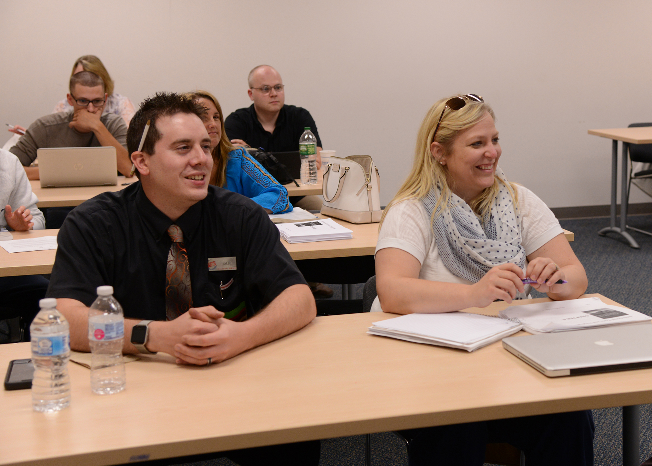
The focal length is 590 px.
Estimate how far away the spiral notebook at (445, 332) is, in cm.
139.3
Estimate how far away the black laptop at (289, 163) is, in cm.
369.3
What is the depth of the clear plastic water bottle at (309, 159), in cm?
353.7
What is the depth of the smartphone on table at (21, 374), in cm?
119.3
